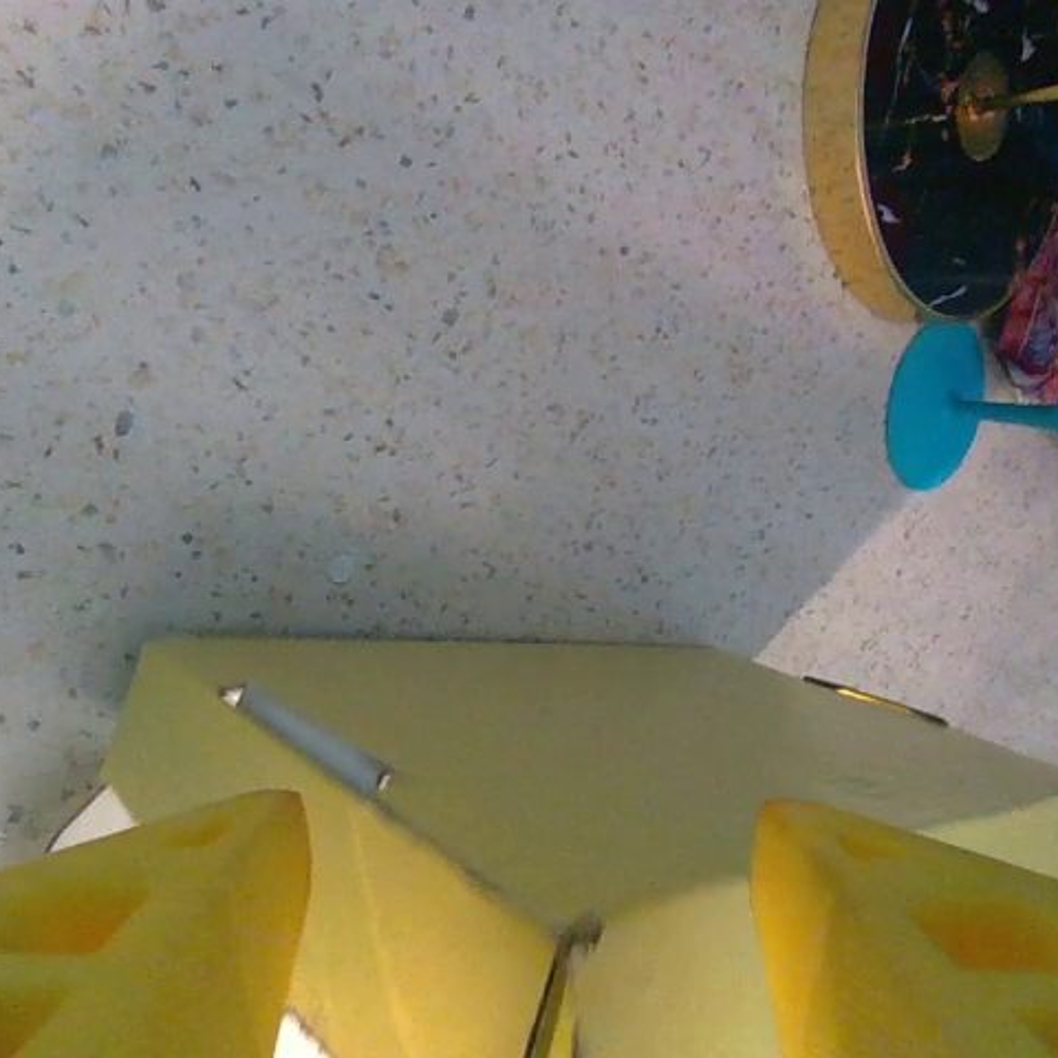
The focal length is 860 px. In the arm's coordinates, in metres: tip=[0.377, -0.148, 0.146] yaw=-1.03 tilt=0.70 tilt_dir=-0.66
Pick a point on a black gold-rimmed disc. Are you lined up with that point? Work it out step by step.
Black gold-rimmed disc: at (962, 221)
Going straight down, the gripper lands at: (172, 569)
Offset right in the image: about 0.283 m
Offset up in the image: about 0.091 m
Image right, in the arm's axes = (cos(yaw), sin(yaw)) = (cos(-1.03), sin(-1.03)) = (0.515, -0.857)
Image up, in the arm's axes = (-sin(yaw), cos(yaw)) = (0.857, 0.515)
Move = offset right * image right + offset up * image up = 0.283 * (0.515, -0.857) + 0.091 * (0.857, 0.515) = (0.224, -0.196) m
New position = tip + move = (0.377, -0.148) + (0.224, -0.196) = (0.601, -0.344) m
Length of the move = sqrt(0.224^2 + (-0.196)^2) = 0.298 m
Lined up (within 0.02 m)? 0.298 >= 0.02, so no
